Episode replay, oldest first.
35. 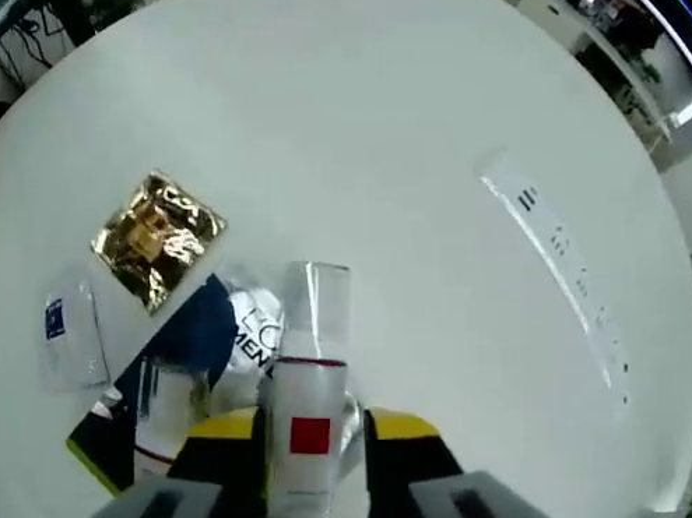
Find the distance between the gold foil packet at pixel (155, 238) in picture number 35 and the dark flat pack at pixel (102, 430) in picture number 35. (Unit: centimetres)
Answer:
Approximately 11 cm.
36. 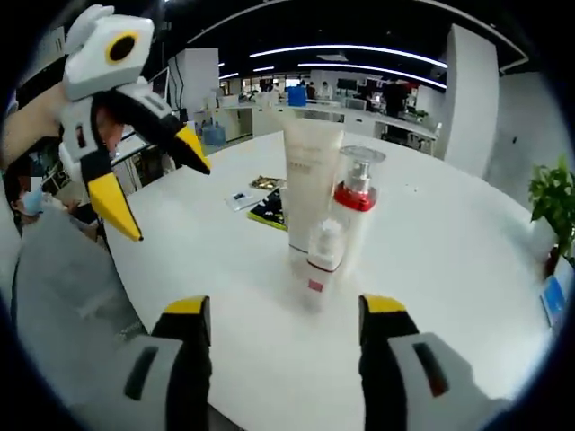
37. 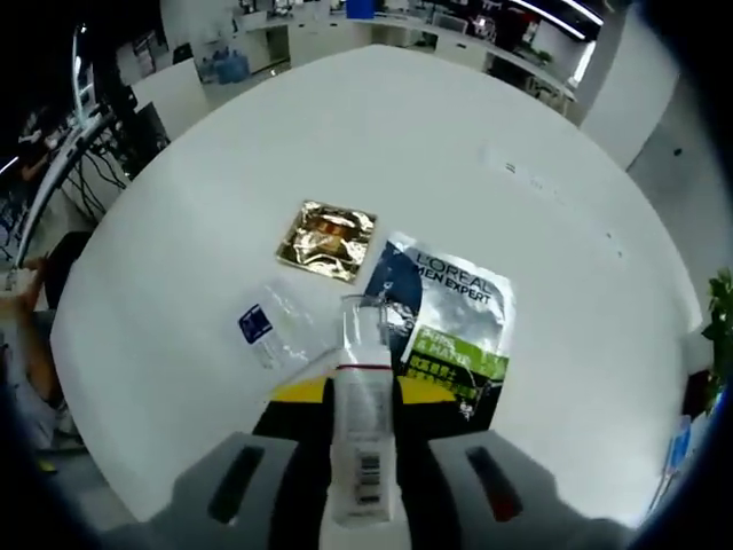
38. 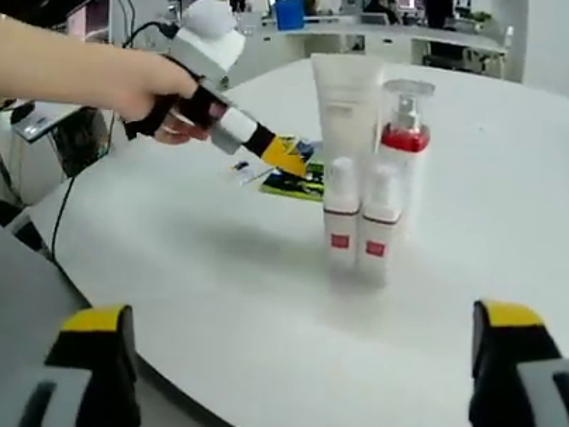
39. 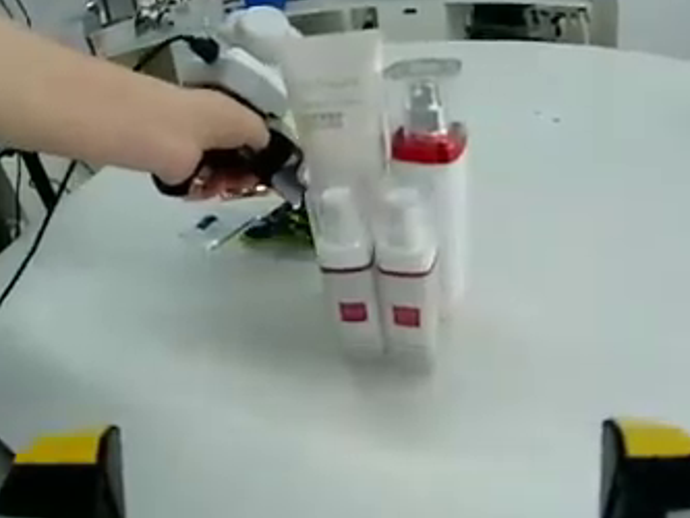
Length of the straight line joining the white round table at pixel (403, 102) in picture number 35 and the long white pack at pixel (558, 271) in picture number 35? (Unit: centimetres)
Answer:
Approximately 17 cm.
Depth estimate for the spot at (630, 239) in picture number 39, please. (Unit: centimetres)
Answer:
Approximately 31 cm.
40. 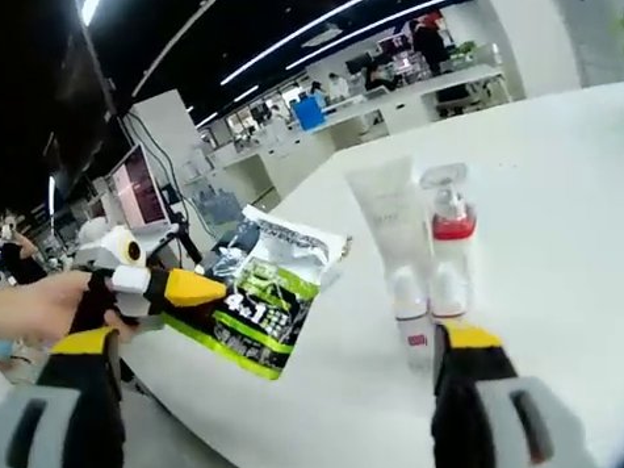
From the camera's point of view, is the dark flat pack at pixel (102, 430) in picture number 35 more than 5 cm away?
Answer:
Yep.
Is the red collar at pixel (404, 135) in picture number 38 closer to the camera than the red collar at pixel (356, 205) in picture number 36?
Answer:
Nope.
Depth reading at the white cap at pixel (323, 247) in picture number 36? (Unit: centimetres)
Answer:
Approximately 15 cm.
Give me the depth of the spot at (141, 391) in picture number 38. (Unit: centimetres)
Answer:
Approximately 20 cm.
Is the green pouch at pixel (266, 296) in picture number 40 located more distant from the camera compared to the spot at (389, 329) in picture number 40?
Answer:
Nope.
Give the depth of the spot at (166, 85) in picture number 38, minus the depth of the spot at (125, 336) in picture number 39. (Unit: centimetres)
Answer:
-10 cm.
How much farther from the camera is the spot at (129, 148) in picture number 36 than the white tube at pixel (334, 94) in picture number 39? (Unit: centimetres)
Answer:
23 cm.
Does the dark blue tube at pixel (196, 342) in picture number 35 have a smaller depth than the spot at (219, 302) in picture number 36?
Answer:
Yep.
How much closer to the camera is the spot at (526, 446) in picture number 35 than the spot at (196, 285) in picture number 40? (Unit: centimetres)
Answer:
7 cm.
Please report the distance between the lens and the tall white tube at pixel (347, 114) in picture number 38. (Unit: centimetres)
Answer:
Approximately 23 cm.
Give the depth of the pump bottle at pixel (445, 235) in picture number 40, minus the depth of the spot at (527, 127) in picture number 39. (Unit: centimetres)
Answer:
-31 cm.
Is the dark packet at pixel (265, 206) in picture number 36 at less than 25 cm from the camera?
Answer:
Nope.
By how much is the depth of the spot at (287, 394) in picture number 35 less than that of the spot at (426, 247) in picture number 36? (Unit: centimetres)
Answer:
17 cm.
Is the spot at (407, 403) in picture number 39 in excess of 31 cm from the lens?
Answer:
Nope.
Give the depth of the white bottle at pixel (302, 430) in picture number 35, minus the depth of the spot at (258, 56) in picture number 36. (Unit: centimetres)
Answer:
-402 cm.
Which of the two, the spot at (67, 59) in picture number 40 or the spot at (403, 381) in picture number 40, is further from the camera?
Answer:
The spot at (67, 59) in picture number 40.
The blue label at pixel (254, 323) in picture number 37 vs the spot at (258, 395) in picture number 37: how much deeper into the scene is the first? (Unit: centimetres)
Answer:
Approximately 2 cm.
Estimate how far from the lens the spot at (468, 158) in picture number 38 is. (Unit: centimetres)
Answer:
Approximately 40 cm.
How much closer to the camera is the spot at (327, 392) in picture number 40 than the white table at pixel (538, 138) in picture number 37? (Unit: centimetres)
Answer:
5 cm.
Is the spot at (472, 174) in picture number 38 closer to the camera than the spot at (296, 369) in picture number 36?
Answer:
Nope.
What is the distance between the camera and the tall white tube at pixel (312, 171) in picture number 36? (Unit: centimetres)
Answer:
Approximately 17 cm.
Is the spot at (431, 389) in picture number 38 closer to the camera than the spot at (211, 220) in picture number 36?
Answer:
Yep.
